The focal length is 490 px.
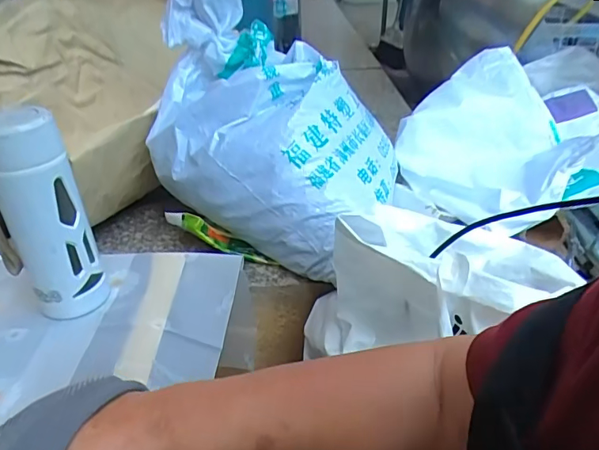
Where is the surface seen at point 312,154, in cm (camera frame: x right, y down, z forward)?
(1.7, -9.6, 66.4)

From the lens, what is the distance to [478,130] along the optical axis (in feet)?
2.92

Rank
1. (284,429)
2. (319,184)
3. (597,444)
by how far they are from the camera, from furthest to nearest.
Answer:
(319,184) → (284,429) → (597,444)

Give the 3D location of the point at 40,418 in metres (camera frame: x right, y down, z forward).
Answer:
(-0.163, 0.122, 0.313)

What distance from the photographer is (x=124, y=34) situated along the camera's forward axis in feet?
3.11

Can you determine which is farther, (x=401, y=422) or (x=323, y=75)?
(x=323, y=75)

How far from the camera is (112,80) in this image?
922 mm

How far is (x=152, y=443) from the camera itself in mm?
306

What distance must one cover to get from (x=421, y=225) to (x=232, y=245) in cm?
31.5

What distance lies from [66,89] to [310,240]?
19.94 inches

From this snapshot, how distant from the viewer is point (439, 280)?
449 mm

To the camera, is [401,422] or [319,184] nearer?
[401,422]

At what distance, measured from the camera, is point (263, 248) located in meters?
0.73

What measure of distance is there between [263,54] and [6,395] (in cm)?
58.2

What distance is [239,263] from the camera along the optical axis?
2.003 ft

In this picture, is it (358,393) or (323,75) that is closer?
(358,393)

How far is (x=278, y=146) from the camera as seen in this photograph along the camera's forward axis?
662 mm

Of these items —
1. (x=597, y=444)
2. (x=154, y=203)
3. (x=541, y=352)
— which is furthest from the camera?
(x=154, y=203)

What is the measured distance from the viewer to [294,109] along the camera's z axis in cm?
67.4

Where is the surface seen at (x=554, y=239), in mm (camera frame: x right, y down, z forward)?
(430, 25, 818)

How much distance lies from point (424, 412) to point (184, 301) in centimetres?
30.7

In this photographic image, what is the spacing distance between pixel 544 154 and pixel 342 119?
15.14 inches

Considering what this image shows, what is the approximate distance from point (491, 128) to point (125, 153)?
63.9cm
